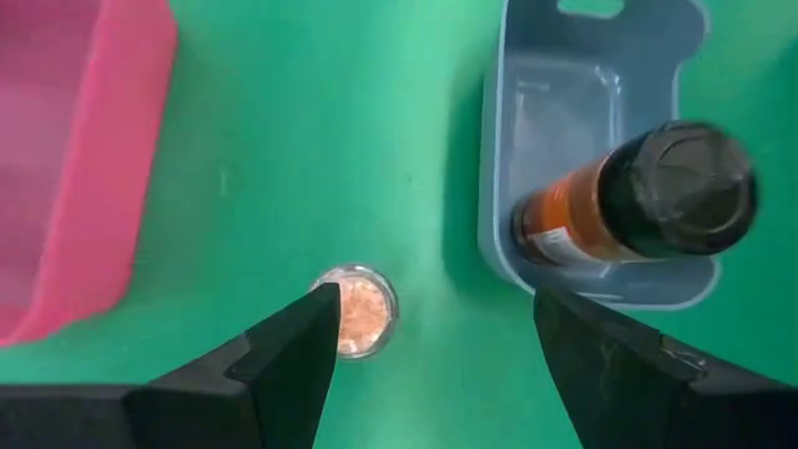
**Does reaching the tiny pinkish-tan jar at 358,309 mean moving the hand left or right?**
left

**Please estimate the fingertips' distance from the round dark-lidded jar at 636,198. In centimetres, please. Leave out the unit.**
7.1

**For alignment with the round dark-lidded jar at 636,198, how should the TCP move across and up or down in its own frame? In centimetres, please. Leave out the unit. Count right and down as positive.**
[6.3, -2.1]

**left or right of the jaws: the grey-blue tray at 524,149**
right

